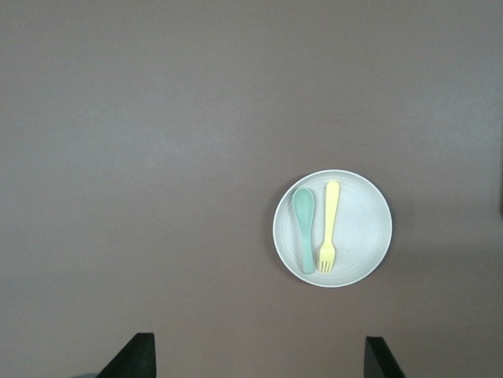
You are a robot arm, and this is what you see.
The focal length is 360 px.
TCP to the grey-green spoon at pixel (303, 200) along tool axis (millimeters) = 435
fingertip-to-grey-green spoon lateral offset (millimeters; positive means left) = -44
